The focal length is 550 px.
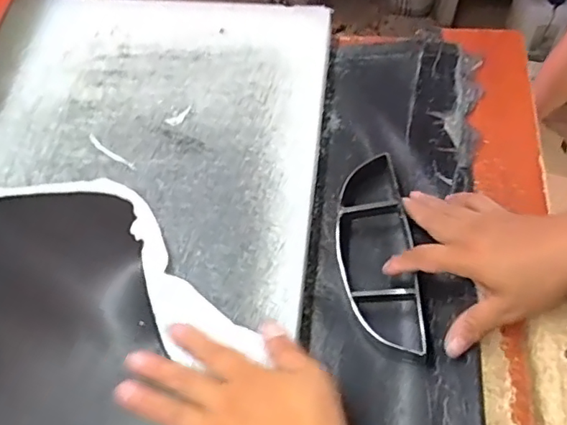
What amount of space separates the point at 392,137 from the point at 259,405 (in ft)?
0.97

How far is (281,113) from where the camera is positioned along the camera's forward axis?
53.6 cm

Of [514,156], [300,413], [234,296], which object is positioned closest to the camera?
[300,413]

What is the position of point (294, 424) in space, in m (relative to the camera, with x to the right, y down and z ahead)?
(0.007, 0.140, 0.365)

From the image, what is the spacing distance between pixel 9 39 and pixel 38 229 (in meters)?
0.23

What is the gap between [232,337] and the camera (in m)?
0.43

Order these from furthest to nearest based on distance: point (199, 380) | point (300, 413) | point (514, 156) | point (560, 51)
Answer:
1. point (560, 51)
2. point (514, 156)
3. point (199, 380)
4. point (300, 413)

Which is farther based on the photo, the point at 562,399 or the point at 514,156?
the point at 514,156

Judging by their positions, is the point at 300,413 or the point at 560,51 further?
the point at 560,51

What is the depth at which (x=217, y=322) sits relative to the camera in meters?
0.44

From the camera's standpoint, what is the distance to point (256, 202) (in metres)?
0.49

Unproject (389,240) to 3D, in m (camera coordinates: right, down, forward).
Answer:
(0.097, 0.026, 0.503)

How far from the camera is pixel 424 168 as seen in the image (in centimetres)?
52.1

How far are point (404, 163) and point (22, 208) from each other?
1.152 feet

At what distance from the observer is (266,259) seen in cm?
46.6

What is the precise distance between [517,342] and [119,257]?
0.33 meters

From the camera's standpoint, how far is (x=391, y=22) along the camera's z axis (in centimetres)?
194.9

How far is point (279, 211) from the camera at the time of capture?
1.594ft

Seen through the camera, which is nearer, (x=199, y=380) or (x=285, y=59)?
(x=199, y=380)

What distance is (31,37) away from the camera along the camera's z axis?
0.60 meters

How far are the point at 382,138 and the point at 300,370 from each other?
0.861 ft

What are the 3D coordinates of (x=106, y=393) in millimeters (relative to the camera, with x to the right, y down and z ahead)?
(-130, 133, 417)

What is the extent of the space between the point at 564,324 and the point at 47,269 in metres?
0.41
